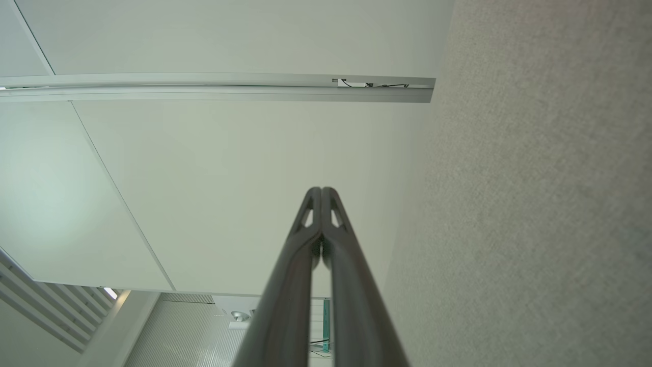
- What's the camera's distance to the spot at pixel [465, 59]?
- 0.257 m from the camera.
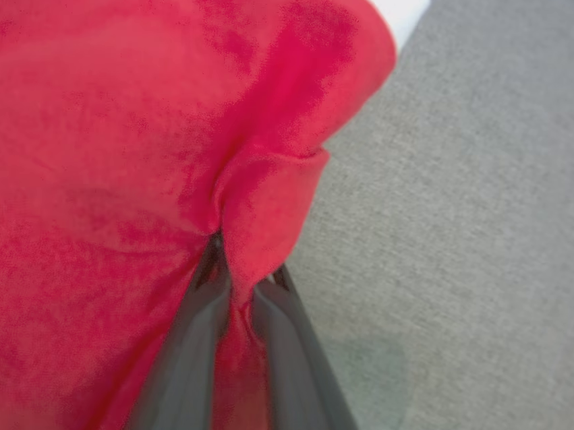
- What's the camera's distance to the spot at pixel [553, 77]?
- 0.177 m from the camera.
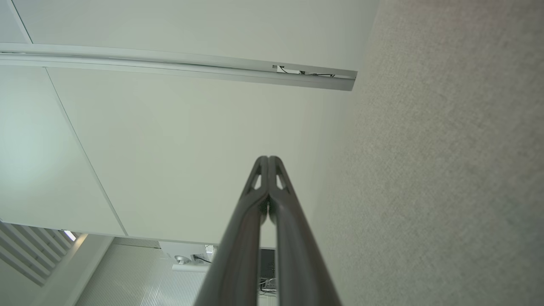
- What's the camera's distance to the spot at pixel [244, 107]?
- 0.711 m from the camera.
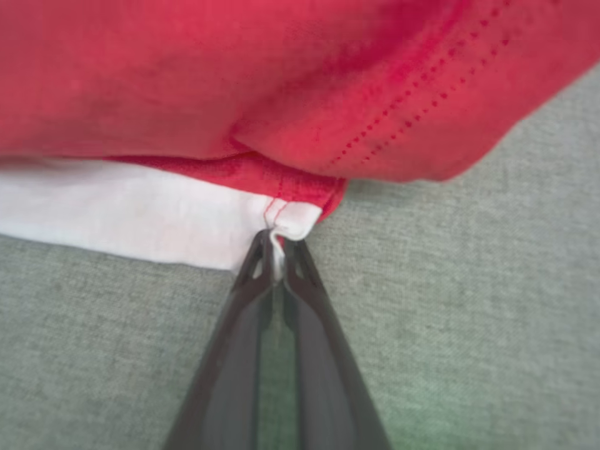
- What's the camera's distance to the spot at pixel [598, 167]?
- 0.111 m from the camera.
